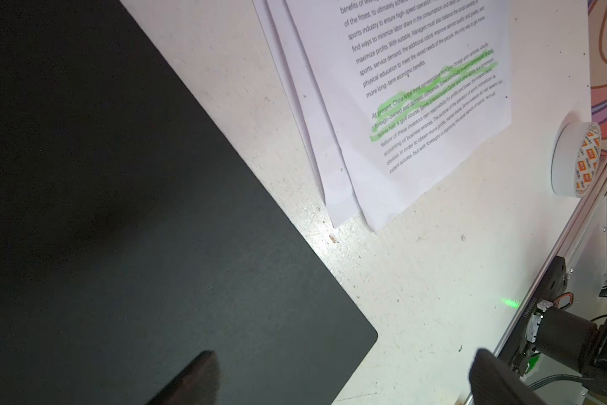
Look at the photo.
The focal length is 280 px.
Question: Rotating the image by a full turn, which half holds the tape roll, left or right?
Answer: right

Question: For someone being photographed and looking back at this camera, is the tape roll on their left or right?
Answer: left

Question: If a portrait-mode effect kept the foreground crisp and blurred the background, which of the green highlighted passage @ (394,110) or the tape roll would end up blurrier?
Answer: the tape roll

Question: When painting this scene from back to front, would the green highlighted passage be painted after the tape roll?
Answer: yes

